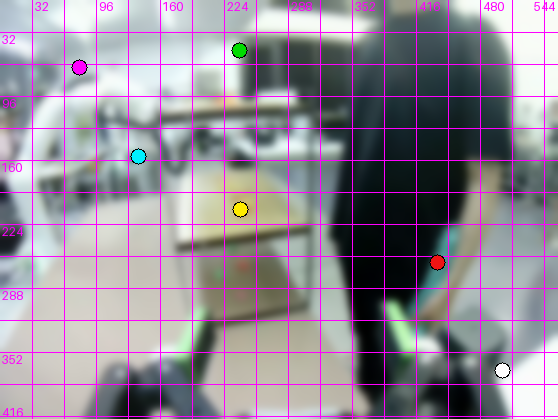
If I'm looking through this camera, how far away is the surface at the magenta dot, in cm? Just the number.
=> 459.5
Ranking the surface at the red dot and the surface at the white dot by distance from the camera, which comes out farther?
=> surface at the white dot
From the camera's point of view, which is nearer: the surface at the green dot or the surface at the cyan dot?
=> surface at the cyan dot
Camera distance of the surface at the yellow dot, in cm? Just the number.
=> 54.6
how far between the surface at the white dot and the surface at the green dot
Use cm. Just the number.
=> 630.4
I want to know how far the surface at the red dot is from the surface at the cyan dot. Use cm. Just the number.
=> 265.8
